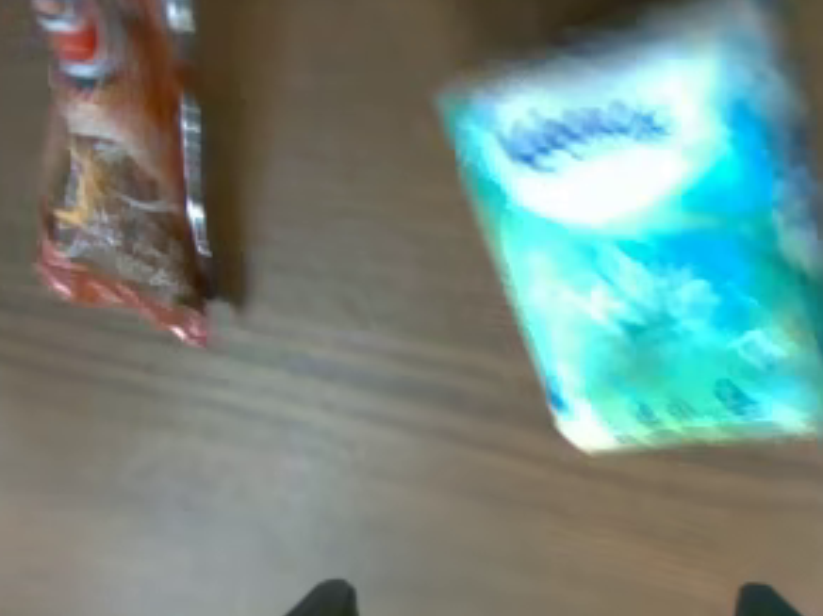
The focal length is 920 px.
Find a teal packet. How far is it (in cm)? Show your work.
Location: (632, 159)
Endpoints: (601, 35), (730, 439)
Size in the image = sqrt((730 - 601)^2 + (439 - 35)^2) = 424 px
Physical size: about 7.4 cm
Distance from the camera = focal length * physical size / size in the image = 920 * 7.4 / 424 = 16.1 cm
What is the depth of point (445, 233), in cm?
20.8
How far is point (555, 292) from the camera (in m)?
0.16
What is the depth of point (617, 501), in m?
0.22
